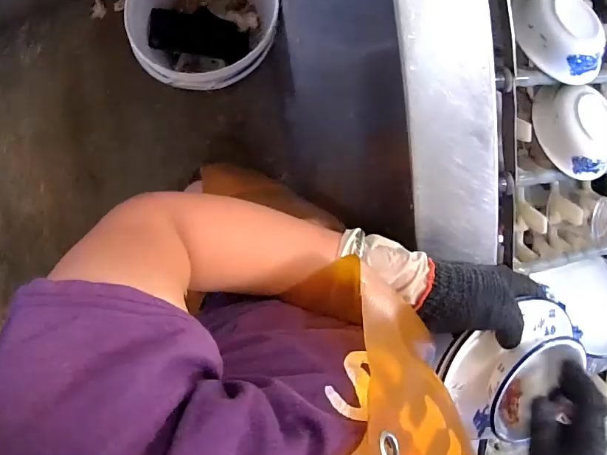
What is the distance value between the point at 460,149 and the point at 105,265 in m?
0.29

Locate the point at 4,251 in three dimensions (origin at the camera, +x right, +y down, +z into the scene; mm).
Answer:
(-922, 41, 1178)

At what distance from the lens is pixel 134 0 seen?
0.77 metres

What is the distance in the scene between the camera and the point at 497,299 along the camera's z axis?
32.2 centimetres

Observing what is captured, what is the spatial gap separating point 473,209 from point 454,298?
0.10 meters

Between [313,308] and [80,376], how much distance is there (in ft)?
0.72

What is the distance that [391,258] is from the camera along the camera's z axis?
32.9cm

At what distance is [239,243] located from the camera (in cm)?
31.3

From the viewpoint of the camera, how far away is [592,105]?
0.38 m

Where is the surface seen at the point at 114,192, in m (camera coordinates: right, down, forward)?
(-0.547, -0.114, 1.240)

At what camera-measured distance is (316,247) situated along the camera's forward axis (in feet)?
1.08

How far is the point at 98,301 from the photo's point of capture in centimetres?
17.5

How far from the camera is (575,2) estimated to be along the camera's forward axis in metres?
0.35

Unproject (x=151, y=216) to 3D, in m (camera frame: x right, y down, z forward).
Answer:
(-0.100, -0.009, 0.287)

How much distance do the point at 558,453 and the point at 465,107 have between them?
0.29m

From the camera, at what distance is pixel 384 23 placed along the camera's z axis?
13.48 inches
